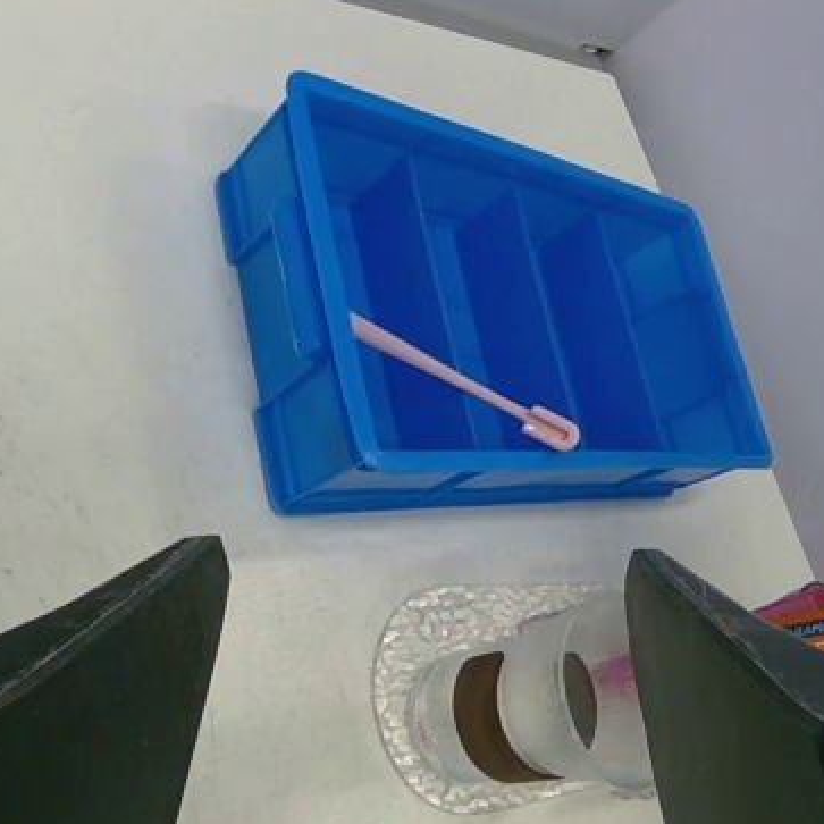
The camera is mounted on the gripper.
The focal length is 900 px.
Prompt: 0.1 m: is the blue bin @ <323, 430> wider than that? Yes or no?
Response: Yes.

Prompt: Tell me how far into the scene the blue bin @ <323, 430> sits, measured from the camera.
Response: Estimated at 39.7 cm.

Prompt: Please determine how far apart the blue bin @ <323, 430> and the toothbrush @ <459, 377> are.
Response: Approximately 8.6 cm.

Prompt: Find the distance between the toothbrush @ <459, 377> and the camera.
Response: 45.1 cm or so.

